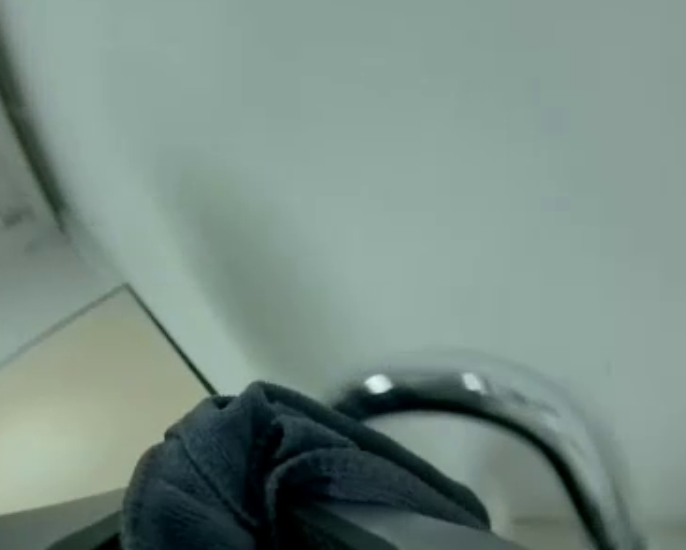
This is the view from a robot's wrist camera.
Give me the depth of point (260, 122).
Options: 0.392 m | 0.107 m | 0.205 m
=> 0.205 m
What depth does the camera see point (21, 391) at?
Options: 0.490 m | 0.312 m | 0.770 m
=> 0.490 m
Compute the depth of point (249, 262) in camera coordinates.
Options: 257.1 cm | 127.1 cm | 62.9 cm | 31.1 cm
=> 31.1 cm
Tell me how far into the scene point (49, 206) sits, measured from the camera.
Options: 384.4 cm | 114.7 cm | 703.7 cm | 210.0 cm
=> 114.7 cm
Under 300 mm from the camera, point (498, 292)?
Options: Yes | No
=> Yes
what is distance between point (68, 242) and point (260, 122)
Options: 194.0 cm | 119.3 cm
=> 194.0 cm
